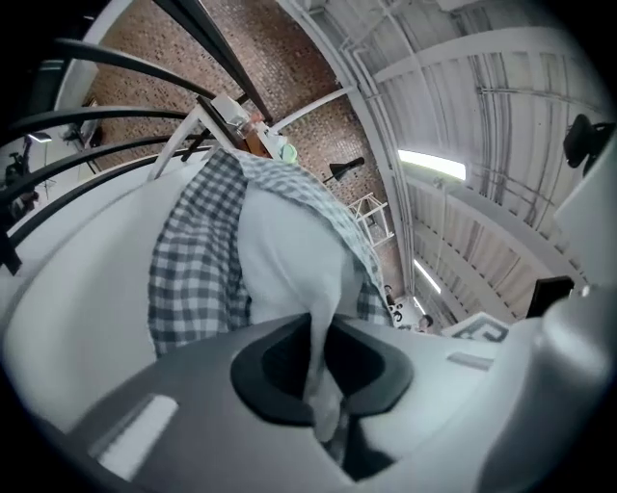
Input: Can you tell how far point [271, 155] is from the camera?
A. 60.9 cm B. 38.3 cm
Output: A
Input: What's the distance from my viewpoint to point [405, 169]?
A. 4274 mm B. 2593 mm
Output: B
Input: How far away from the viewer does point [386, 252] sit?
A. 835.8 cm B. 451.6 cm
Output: B
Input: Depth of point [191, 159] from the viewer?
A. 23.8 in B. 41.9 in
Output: B
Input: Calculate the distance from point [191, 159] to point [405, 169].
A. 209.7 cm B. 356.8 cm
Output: B
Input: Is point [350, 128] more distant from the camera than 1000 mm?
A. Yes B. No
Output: A
